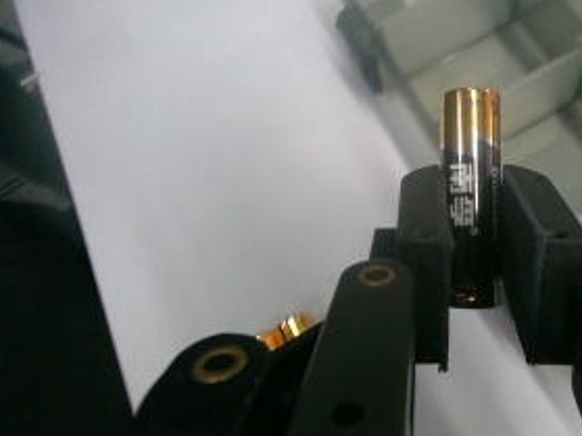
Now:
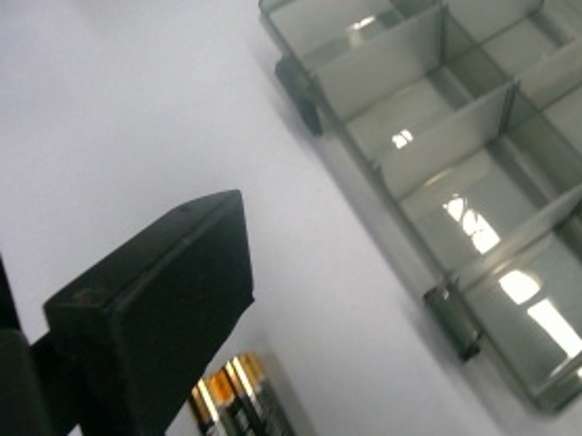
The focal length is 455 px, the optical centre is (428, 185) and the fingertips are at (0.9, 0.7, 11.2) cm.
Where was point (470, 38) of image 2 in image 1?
out of view
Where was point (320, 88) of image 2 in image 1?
[383, 42]
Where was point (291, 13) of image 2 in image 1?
out of view
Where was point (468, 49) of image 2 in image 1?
[545, 1]
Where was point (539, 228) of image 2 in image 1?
out of view
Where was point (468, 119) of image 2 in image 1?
[542, 82]
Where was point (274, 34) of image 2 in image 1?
out of view
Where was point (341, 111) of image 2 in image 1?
[404, 67]
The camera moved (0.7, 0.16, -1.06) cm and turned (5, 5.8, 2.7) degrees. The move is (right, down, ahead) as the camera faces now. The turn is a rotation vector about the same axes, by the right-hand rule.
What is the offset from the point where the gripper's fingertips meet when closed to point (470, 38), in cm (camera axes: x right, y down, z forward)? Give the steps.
In image 1: out of view, so can't triangulate
Estimated depth ≈ 18.4 cm
Right of the camera = (x − centre x) × depth ÷ focal length = (470 − 428) × 18.4 ÷ 455 = 1.7 cm
Down from the camera = (y − centre y) × depth ÷ focal length = (38 − 185) × 18.4 ÷ 455 = -5.9 cm
From the fingertips = (right, down, depth) − fingertips = (1.7, -5.9, 18.4) − (0.9, 0.7, 11.2) = (0.8, -6.6, 7.2) cm
Between the fingers? no
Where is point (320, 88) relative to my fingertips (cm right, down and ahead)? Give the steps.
In image 1: (383, 42)
Lens distortion: small
Without the rotation = (383, 42) rotated by (-5, -5.8, -2.7) degrees = (332, 86)
Shift in x = 332 − 320 = 12 px
Pixels from centre = 332 − 428 = -96 px
Depth = (focal length × move right − pixels from centre × move ahead) ÷ shift = (455 × 0.7 − (-96) × (-1.06)) ÷ 12 = (318.5 − 101.76) ÷ 12 = 216.74 ÷ 12 = 18.1 cm
Right of the camera = (x − centre x) × depth ÷ focal length = (320 − 428) × 18.1 ÷ 455 = -4.3 cm
Down from the camera = (y − centre y) × depth ÷ focal length = (88 − 185) × 18.1 ÷ 455 = -3.9 cm
From the fingertips = (right, down, depth) − fingertips = (-4.3, -3.9, 18.1) − (0.9, 0.7, 11.2) = (-5.2, -4.6, 6.9) cm
Between the fingers? no
